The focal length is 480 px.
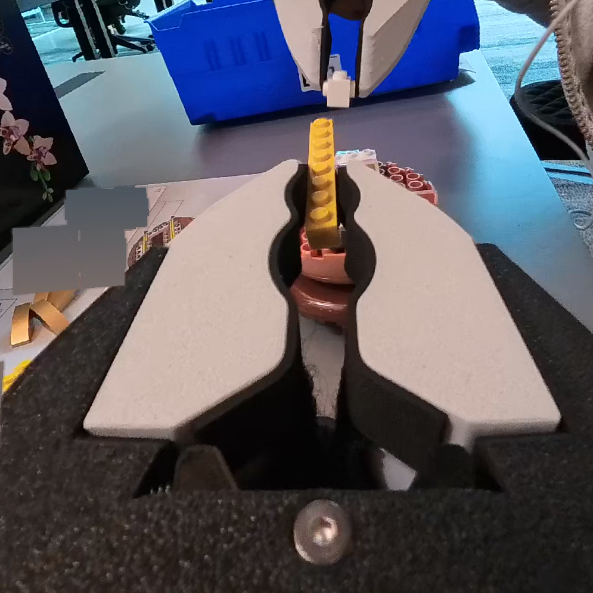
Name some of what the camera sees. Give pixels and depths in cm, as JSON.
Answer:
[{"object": "small white brick", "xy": [337, 90], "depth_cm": 15.8}]

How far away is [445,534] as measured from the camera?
2.15 inches

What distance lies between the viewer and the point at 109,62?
0.778 metres

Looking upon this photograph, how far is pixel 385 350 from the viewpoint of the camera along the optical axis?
0.076 m

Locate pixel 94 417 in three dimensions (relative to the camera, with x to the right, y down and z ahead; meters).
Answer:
(-0.027, 0.015, 0.072)

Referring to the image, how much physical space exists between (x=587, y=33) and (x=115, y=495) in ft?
0.759

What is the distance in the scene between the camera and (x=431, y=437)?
0.070 meters

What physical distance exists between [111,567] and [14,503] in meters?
0.018

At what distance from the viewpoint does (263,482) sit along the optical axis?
7.30 inches

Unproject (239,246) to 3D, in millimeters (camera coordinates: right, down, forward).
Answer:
(-11, -11, 95)

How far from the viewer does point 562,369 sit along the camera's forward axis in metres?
0.072

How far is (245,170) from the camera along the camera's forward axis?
0.373 metres

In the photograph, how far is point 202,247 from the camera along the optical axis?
9.6 centimetres
